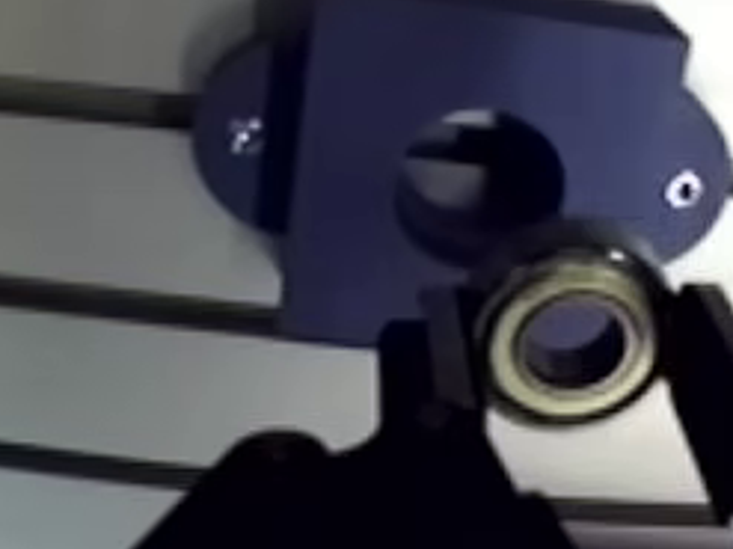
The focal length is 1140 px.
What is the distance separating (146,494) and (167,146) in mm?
99

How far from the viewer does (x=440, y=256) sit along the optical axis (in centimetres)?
24.0

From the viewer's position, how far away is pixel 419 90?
0.721 ft

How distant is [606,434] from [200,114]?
0.439 feet

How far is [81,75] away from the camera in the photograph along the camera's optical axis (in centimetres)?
24.1

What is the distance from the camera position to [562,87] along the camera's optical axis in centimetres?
22.0

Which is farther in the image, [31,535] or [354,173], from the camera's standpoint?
[31,535]

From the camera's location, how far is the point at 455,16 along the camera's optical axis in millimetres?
213

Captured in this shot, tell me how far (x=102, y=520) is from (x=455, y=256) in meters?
0.129

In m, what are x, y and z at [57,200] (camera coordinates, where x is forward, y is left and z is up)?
(0.256, 0.071, 0.017)

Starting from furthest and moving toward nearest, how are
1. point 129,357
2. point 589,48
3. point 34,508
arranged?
point 34,508 > point 129,357 > point 589,48

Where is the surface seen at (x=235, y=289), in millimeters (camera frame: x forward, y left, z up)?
(267, 31, -4)

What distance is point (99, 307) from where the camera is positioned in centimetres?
27.3

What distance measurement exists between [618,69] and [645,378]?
70 millimetres

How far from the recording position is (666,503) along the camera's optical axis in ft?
1.003

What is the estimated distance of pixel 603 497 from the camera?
302mm

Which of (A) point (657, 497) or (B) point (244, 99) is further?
(A) point (657, 497)

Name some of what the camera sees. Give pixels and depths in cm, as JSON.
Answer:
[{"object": "bearing", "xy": [571, 333], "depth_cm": 18.2}, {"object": "dark blue housing", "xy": [372, 96], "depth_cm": 22.0}]
